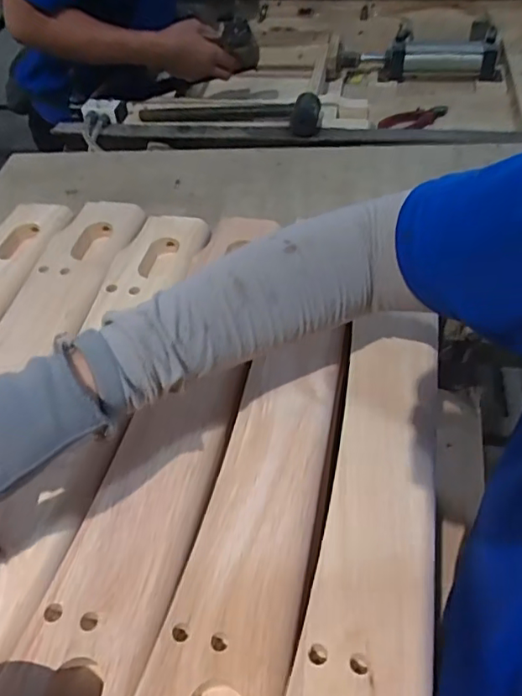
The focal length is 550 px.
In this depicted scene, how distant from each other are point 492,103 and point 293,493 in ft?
3.456

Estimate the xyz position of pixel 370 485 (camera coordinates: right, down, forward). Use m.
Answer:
(0.070, 0.088, 0.355)

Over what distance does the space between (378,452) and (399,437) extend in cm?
1.9

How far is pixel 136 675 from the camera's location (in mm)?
290

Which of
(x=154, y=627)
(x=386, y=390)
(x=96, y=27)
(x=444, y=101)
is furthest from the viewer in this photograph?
(x=444, y=101)

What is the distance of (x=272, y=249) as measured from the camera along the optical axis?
0.321 meters

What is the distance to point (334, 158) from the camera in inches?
31.21

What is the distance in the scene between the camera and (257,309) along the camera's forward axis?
1.022 feet

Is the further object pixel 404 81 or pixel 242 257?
pixel 404 81

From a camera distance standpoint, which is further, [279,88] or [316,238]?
[279,88]

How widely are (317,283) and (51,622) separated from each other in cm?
24.3

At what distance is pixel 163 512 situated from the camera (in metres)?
0.354

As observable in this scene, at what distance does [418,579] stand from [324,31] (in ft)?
4.183

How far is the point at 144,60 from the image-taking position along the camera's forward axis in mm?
1002

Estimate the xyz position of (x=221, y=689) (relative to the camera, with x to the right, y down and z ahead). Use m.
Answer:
(-0.021, 0.183, 0.296)

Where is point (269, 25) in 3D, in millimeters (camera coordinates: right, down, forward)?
(21, -752, 1290)

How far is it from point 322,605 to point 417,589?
5.4 cm

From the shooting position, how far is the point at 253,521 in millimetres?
343

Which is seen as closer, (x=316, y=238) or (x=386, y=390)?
(x=316, y=238)

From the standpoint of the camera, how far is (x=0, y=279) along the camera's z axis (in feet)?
1.699

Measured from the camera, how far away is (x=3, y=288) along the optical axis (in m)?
0.512

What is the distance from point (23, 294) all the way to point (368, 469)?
34.3 cm

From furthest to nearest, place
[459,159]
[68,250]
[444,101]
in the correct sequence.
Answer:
[444,101] > [459,159] > [68,250]
